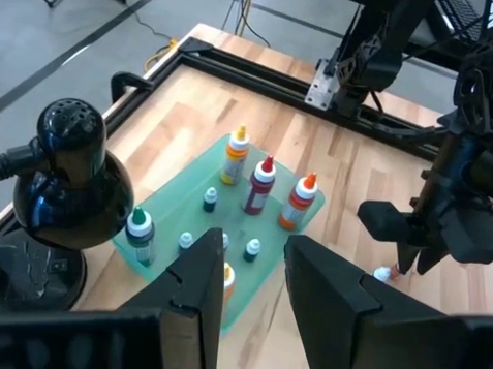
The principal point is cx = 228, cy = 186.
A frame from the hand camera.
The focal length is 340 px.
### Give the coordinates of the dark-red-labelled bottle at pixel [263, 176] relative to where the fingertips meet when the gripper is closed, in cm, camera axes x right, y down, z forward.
(3.7, -3.3, 34.8)

